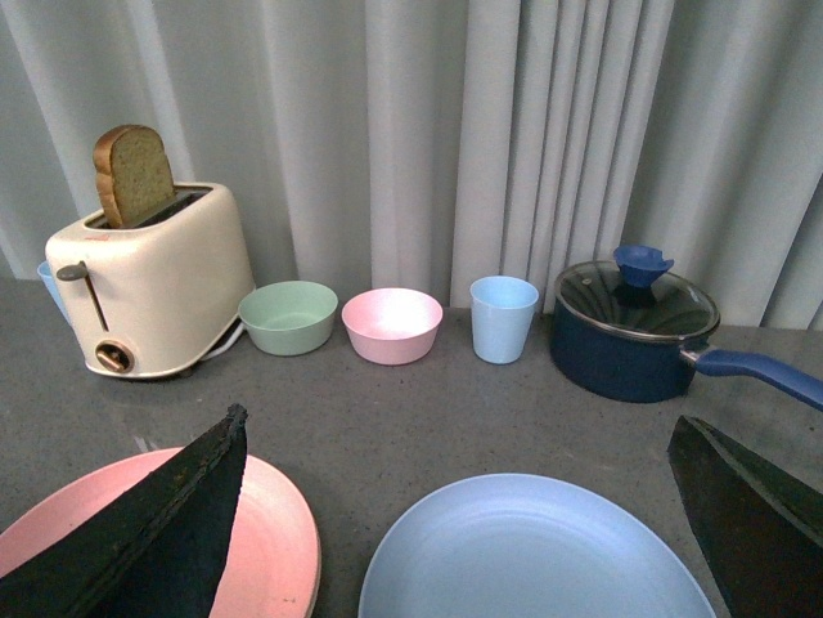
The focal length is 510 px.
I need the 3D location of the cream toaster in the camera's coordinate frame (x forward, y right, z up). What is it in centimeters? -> 49.3, -25.1, 2.4
